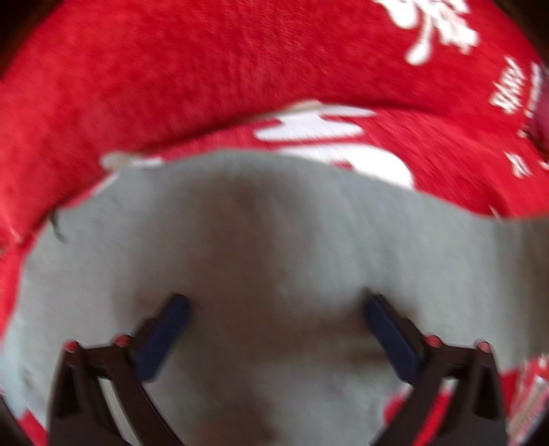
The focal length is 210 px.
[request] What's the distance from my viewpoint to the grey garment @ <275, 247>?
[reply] 11.9 centimeters.
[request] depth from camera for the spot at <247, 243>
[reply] 12.1 centimeters.
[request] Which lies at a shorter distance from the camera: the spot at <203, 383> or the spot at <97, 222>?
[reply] The spot at <203, 383>.
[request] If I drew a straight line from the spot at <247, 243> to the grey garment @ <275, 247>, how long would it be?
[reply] 1.6 centimeters.
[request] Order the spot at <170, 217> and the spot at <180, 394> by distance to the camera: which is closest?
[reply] The spot at <180, 394>.
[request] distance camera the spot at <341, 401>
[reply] 7.9 centimeters.
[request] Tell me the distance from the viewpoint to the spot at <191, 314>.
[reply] 10.6 centimeters.
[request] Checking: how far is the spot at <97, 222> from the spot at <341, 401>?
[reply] 22.2 centimeters.
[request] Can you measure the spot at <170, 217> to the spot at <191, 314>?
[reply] 6.6 centimeters.
